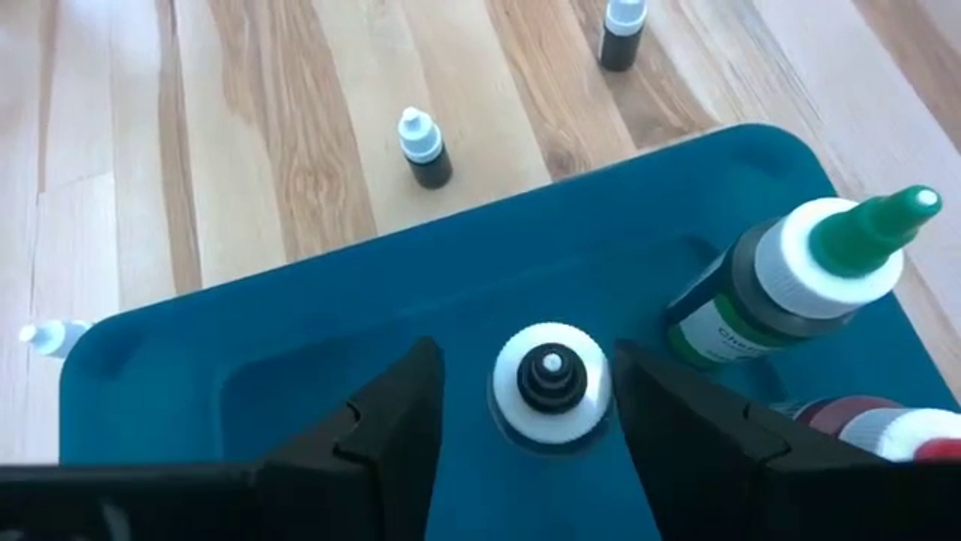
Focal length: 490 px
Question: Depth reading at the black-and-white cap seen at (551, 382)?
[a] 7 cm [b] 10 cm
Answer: [b]

